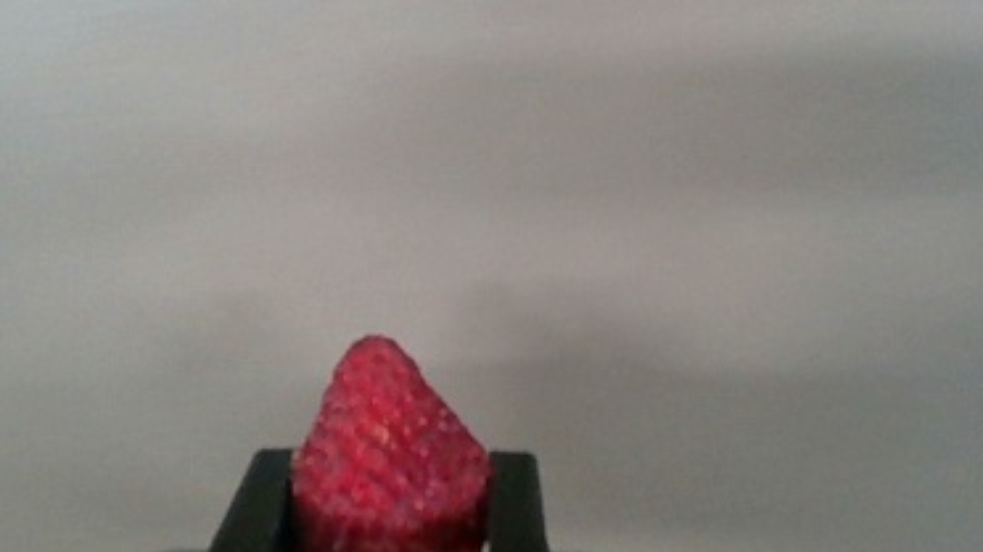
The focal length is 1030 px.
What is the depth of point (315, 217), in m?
0.21
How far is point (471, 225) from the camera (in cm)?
21.1
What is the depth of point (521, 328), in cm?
21.3
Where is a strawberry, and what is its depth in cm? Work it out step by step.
Pixel: (387, 474)
Endpoints: (291, 480), (487, 480)
Size in pixels = 487 - 291 = 196 px
Physical size: about 2.7 cm
Depth = focal length * physical size / size in pixels = 1030 * 2.7 / 196 = 14.2 cm
